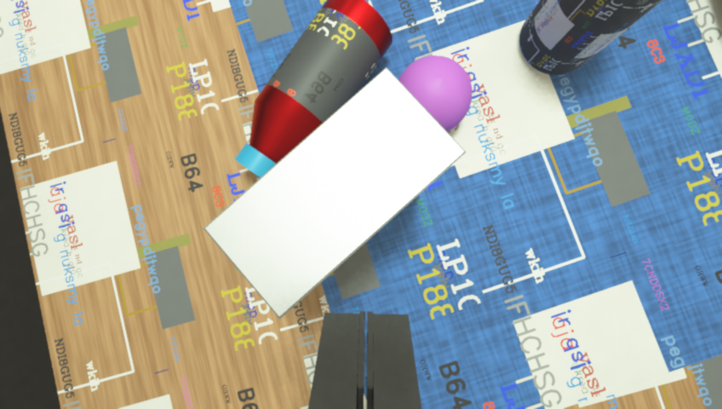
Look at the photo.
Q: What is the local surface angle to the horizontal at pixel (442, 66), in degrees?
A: 26 degrees
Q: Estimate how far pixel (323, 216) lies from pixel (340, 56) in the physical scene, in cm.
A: 14 centimeters
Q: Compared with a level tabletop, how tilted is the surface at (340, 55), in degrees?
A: 25 degrees
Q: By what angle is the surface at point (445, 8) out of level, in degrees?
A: 0 degrees
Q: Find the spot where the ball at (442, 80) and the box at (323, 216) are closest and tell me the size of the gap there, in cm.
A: 2 centimeters
